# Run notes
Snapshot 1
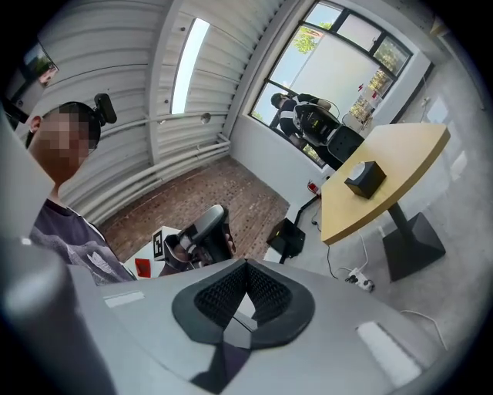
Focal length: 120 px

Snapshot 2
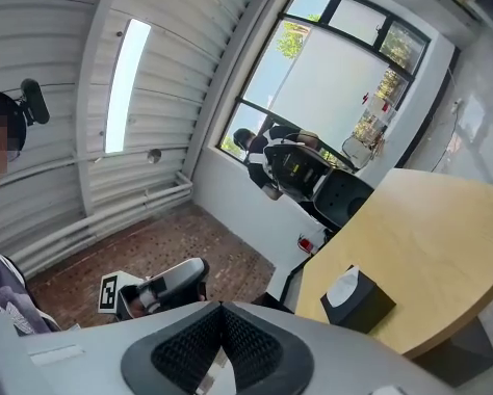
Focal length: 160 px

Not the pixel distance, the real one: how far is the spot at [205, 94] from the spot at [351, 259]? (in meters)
2.7 m.
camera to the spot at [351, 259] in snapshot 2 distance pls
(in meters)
0.4 m.
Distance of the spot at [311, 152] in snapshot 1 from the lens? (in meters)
2.3 m.
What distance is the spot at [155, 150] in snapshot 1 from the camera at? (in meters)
1.4 m.
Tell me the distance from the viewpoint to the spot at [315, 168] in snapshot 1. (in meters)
2.2 m.
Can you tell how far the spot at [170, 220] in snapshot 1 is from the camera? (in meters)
1.5 m.
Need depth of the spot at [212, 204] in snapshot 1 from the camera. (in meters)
2.0 m.
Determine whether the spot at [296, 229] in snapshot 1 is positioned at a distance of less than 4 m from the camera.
Yep.
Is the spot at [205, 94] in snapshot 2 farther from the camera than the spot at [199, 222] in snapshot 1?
Yep.
